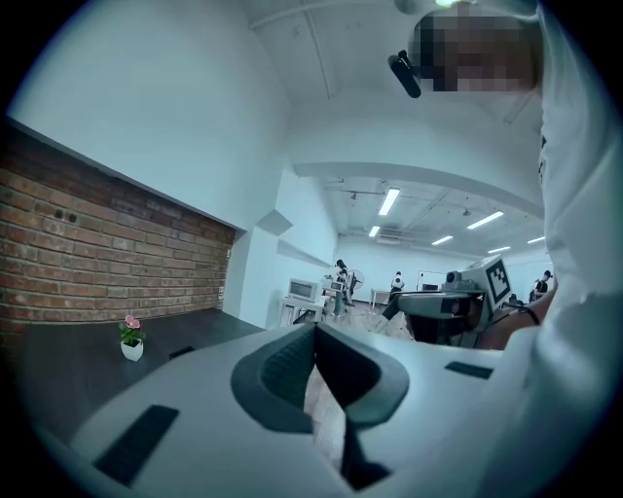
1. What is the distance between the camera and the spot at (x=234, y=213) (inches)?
38.2 inches
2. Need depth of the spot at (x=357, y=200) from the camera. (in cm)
351.7 centimetres
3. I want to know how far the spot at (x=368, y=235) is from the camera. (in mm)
5031 millimetres
